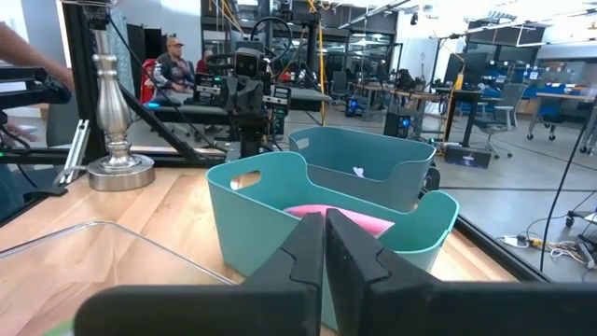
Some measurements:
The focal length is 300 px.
### Distance of the surface at <102, 134> relative to the surface at <508, 93>, in mm?
5214

### Please give distance of the surface at <86, 197> from the surface at <216, 102>. [mm]
296

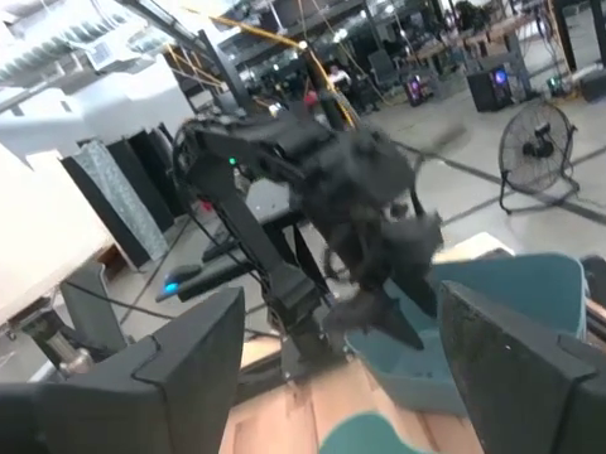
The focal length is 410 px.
### Distance of the surface at <112, 162> relative to the surface at <458, 114>, in mm?
4424

### Please give distance of the surface at <322, 395> from the surface at <566, 88>. [mm]
4242

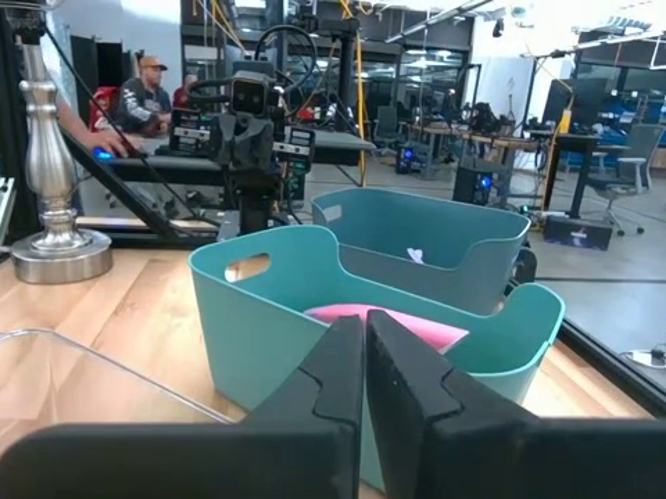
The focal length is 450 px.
### Distance of the surface at <350, 33> relative to the surface at <418, 331>, in mm?
1371

### Please give distance of the surface at <436, 409> from the surface at <430, 28>. [mm]
6386

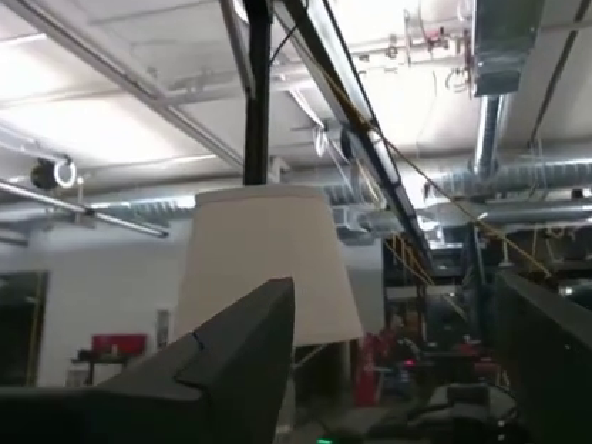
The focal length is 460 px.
### Distance of the surface at <399, 367> relative to the surface at <107, 144>, in mm?
3550

### Please give distance of the surface at <249, 269> from the surface at <180, 248>. [mm]
5549

